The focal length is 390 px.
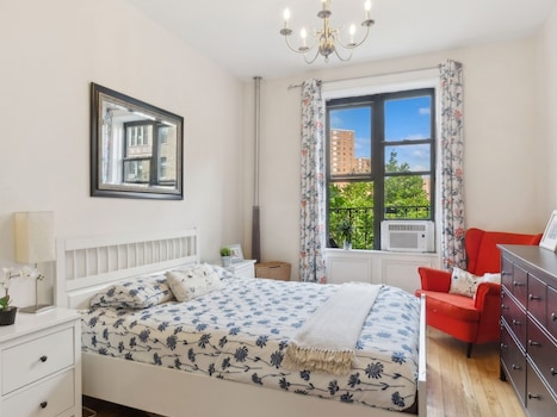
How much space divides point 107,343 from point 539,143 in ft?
13.6

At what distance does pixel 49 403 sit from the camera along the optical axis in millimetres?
1978

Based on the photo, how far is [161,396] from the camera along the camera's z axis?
215 centimetres

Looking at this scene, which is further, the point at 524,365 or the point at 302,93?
the point at 302,93

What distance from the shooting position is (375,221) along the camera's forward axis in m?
4.82

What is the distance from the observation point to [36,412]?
6.25ft

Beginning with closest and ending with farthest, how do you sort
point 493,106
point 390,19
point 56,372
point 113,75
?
point 56,372, point 113,75, point 390,19, point 493,106

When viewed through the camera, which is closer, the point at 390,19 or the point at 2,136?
the point at 2,136

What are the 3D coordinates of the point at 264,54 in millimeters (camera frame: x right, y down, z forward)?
(-162, -1674, 4152)

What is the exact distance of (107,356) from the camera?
2.27 m

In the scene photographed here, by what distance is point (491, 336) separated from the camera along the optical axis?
335cm

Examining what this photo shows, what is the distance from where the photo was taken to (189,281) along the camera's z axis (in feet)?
9.54

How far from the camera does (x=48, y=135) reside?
239 cm

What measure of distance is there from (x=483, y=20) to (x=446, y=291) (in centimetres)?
249

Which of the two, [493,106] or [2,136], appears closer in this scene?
[2,136]

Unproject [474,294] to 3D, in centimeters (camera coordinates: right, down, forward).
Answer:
(175, 77, 367)

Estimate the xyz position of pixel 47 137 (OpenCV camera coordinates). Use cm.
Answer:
(-149, -46, 238)

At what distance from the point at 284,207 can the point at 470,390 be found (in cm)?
274

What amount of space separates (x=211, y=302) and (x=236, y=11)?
2.40m

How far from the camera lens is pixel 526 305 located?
233 cm

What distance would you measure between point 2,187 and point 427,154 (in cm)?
418

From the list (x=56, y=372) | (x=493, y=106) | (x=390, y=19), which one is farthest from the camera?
(x=493, y=106)

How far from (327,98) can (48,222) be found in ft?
11.9
